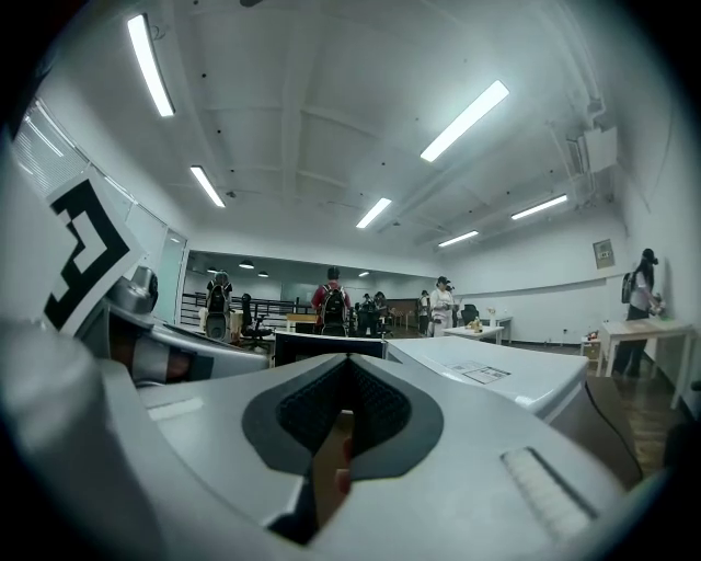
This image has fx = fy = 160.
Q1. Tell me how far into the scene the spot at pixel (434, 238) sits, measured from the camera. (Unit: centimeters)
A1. 515.8 centimeters.

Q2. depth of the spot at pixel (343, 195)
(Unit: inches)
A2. 151.7 inches.

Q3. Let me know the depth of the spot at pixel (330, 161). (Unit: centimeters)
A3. 286.2 centimeters.

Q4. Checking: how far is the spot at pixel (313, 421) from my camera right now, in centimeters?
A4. 6.9 centimeters.

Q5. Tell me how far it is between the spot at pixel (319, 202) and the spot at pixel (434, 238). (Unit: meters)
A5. 3.827 meters.

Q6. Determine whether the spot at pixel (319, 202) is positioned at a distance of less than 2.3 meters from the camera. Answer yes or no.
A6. No.

